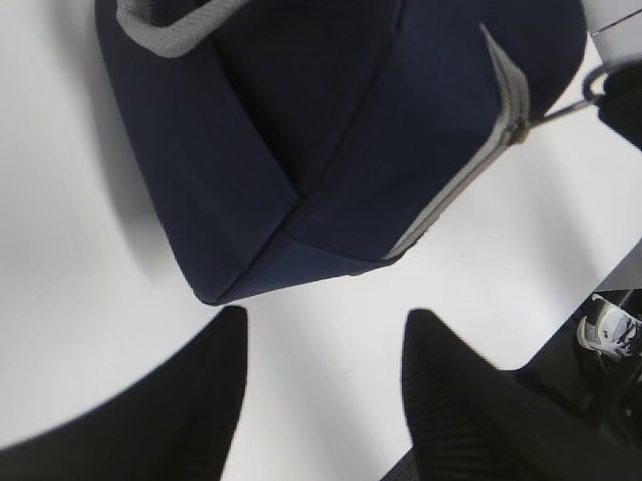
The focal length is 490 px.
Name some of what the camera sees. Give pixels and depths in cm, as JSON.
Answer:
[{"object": "bag", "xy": [321, 129], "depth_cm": 17.2}]

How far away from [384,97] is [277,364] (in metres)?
0.250

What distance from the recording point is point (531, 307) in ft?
1.647

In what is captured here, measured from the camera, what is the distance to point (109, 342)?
1.007 ft

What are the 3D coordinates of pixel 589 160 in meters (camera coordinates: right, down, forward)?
(0.327, -0.077, 0.608)

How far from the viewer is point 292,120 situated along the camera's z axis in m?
0.181

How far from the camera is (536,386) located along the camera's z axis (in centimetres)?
139.9

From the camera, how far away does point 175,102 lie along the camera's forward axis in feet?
0.756

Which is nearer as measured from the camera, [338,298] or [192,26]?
[192,26]

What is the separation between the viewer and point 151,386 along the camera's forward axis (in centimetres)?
7.9

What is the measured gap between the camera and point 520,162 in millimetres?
541

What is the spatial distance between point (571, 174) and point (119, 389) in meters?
0.525

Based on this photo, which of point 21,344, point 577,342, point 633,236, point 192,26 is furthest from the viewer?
point 577,342

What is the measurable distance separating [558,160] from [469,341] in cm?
25.9

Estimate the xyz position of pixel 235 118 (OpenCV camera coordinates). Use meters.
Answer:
(-0.035, -0.043, 0.201)

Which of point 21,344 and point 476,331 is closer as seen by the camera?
point 21,344

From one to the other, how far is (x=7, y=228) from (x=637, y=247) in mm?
845

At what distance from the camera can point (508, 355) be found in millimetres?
472
